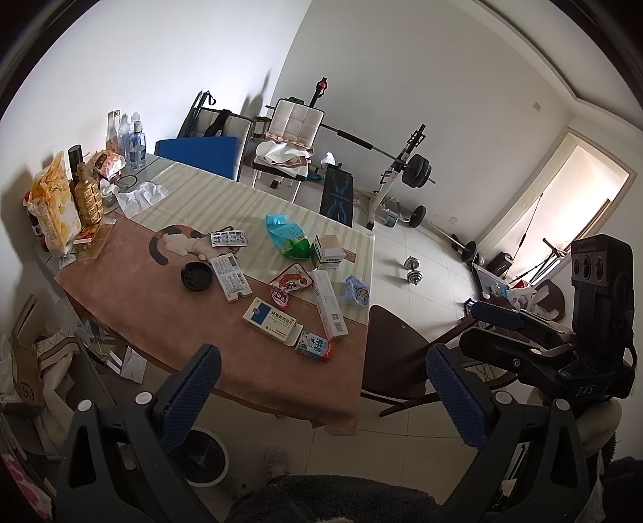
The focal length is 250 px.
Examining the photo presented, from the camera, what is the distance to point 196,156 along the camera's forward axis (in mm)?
984

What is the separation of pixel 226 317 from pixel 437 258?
220.7 centimetres

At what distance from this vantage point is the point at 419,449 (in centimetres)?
98.7

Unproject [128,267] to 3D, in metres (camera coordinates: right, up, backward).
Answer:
(-0.364, 0.009, -0.359)

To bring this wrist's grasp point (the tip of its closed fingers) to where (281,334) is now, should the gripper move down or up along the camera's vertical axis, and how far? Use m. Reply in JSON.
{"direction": "down", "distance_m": 0.067}

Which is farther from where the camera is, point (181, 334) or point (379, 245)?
point (379, 245)

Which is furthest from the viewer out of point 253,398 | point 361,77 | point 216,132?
point 361,77

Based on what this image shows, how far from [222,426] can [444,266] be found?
2183 mm

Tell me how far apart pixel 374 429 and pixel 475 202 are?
235.1 centimetres

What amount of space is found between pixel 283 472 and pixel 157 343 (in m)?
0.820

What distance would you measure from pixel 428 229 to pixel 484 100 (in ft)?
4.993

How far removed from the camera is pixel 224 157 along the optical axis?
1084mm

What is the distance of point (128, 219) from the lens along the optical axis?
0.422 meters

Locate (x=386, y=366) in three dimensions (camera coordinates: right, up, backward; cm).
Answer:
(22.0, -33.1, -80.9)

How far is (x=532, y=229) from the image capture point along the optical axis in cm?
203.9

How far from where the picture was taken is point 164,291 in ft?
1.204

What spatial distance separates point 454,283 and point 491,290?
1.857 feet

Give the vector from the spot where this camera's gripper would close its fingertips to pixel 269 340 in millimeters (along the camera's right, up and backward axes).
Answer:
(-89, -77, -259)

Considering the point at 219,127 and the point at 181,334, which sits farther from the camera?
the point at 219,127

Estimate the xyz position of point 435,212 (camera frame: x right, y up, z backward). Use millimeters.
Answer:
(1210, 649, -2429)

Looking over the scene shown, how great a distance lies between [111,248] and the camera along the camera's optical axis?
1.188 feet

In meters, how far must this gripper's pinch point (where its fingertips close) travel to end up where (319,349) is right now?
0.289

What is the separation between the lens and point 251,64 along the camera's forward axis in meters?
1.296

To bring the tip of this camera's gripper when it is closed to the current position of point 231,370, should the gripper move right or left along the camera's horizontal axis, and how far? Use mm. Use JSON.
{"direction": "left", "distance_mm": 140}

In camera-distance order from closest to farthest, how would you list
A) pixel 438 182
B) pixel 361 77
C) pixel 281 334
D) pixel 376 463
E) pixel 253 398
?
pixel 253 398
pixel 281 334
pixel 376 463
pixel 361 77
pixel 438 182

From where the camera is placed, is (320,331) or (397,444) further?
(397,444)

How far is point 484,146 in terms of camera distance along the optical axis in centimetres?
175.8
